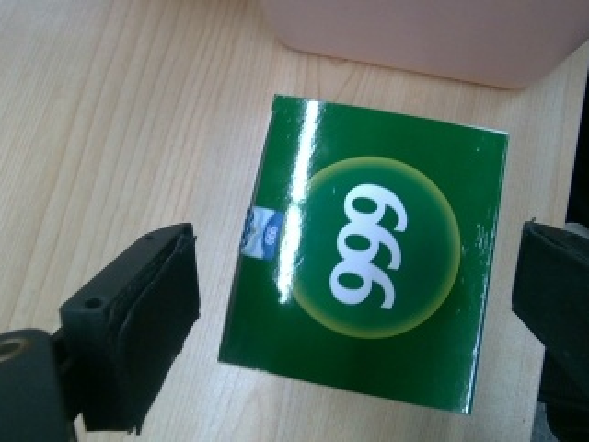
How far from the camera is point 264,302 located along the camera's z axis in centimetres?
12.0

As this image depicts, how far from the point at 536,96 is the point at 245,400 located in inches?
8.17

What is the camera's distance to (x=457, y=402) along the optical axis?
0.366 feet

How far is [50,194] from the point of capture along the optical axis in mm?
215

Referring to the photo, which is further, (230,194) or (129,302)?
(230,194)

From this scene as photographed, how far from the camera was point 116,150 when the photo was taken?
215 mm

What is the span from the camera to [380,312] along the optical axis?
4.57 inches

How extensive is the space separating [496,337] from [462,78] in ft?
0.418

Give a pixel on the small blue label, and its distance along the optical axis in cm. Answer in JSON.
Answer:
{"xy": [262, 229], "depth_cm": 12.4}

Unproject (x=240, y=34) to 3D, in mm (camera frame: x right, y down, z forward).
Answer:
(-29, -102, 218)

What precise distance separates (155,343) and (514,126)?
0.637 feet

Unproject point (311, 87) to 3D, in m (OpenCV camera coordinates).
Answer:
(0.010, -0.070, 0.209)

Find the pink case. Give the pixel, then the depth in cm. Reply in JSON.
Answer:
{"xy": [438, 35], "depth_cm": 16.8}

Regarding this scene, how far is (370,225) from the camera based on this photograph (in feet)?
0.395

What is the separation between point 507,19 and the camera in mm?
148

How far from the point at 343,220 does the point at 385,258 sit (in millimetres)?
17

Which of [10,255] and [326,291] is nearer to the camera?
[326,291]

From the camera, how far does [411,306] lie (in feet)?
0.380

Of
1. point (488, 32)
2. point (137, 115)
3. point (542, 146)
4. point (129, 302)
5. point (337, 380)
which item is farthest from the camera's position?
point (137, 115)
